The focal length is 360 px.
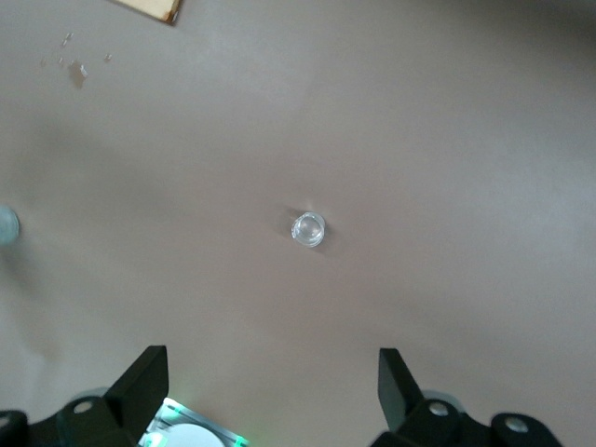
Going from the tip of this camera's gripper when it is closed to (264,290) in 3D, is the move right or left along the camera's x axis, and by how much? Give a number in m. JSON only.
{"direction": "left", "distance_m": 0.050}

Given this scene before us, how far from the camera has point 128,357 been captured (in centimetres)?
69.1

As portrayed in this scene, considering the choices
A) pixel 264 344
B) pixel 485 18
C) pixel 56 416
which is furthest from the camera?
pixel 264 344

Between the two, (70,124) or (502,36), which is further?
(70,124)

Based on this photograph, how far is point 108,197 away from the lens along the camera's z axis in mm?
636

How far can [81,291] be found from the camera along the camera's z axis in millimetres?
679

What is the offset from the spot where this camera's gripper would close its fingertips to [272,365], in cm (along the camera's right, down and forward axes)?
(-3.9, 19.5, 48.7)

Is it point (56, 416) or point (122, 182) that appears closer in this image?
point (56, 416)

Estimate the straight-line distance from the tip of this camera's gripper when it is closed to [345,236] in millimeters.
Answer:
436

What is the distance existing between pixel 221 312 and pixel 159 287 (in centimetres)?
12.2

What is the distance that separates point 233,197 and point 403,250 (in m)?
0.29

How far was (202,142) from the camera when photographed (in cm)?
59.4

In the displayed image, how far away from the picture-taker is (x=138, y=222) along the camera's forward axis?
63.7 cm

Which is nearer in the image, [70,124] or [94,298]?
[70,124]

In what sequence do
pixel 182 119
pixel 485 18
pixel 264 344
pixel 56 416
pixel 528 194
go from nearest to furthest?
1. pixel 56 416
2. pixel 485 18
3. pixel 528 194
4. pixel 182 119
5. pixel 264 344

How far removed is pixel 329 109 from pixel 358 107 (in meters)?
0.05

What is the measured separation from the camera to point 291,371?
648 millimetres

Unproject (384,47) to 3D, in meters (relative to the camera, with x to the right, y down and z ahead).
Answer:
(0.124, -0.263, 0.529)

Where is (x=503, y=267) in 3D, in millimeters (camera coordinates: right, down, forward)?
(319, 67, 561)

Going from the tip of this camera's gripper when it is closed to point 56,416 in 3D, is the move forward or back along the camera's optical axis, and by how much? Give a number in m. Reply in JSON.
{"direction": "back", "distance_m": 0.059}

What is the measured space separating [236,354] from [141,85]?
49.4 cm

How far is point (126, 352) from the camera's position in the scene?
2.265ft

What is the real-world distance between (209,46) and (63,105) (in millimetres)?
279

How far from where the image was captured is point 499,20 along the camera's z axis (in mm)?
501

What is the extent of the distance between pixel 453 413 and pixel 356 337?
53.6 cm

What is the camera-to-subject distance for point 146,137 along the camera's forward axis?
60.6cm

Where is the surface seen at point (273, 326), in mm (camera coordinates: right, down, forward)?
(-47, 179, 637)
